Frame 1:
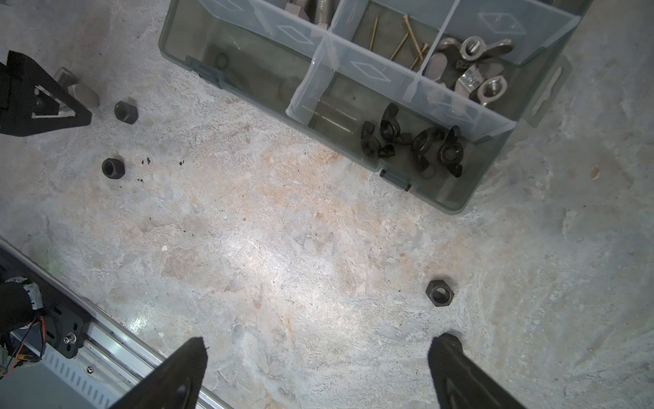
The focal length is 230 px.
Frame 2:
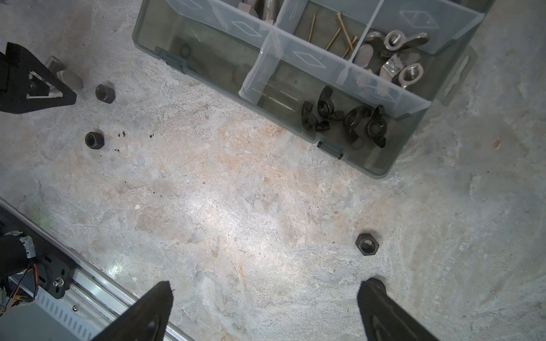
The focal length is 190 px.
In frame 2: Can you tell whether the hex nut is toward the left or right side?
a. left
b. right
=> b.
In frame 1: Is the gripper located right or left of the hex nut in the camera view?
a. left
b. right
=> a.
